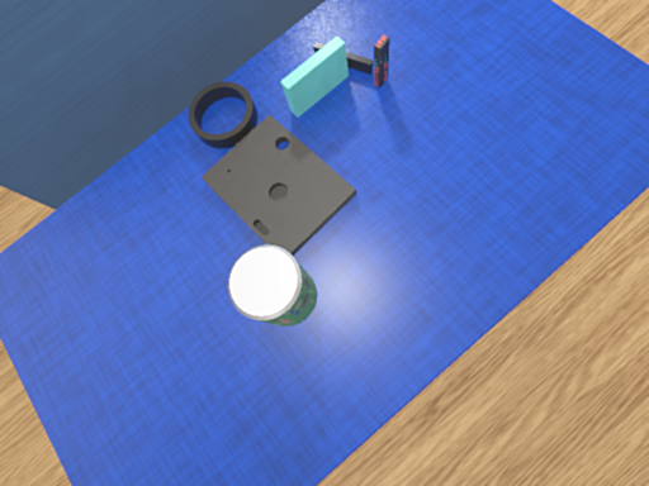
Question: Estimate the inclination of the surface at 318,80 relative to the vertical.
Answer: about 0°

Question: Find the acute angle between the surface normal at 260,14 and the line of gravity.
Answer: about 90°

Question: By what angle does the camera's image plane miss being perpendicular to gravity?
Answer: about 17°

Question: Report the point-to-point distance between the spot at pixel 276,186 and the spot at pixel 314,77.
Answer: about 15.0 cm

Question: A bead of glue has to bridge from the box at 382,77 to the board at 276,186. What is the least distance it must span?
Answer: about 13.5 cm

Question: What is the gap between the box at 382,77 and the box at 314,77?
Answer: about 4.1 cm

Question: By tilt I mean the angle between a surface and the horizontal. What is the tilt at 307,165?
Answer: about 0°

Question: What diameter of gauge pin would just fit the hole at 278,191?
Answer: about 2.6 cm

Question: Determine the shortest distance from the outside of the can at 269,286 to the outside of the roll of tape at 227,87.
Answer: about 19.3 cm

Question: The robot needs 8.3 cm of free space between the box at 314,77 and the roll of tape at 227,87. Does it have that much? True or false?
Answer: false

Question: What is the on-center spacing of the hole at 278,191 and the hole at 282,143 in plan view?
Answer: about 7.1 cm

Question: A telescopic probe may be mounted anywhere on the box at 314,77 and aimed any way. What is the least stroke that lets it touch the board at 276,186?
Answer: about 2.6 cm

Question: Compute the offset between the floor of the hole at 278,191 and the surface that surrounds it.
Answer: about 1.0 cm

